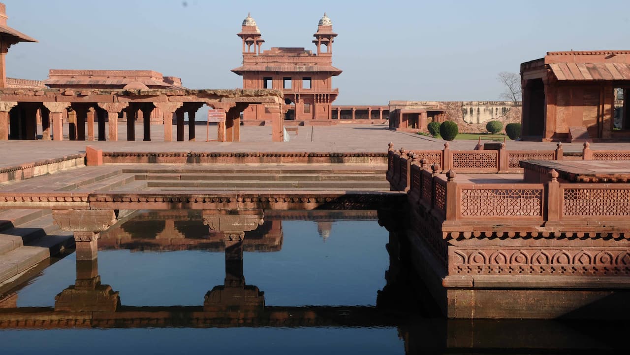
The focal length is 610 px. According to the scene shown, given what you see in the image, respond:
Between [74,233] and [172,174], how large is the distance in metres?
5.50

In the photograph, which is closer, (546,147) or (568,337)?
(568,337)

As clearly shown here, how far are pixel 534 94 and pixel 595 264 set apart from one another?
19571 millimetres

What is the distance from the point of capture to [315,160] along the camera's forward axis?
49.7ft

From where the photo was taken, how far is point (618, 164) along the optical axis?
9.09m

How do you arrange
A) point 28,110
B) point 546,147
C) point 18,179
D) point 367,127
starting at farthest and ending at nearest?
point 367,127 > point 28,110 > point 546,147 > point 18,179

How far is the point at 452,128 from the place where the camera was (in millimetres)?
31953

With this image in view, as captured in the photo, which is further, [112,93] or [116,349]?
[112,93]

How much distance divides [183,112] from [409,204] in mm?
16264

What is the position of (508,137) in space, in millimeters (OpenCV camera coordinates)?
(13042, -2668, 41219)

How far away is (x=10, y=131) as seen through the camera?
933 inches

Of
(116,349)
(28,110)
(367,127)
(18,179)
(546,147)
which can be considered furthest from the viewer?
(367,127)

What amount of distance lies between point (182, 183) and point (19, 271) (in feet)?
18.3

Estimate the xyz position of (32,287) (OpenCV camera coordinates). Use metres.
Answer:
(-3.62, 1.40, 7.83)

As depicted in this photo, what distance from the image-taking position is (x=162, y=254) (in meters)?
9.80

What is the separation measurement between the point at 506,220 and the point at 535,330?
3.87ft

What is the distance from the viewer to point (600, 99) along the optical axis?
838 inches

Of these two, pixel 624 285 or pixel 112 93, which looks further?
pixel 112 93

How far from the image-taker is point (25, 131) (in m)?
24.0

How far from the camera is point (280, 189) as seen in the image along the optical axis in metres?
12.7

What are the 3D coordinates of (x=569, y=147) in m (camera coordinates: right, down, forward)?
(7.70, -0.90, 18.53)

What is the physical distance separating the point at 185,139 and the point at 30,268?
63.1 ft

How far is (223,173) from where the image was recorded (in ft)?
46.2
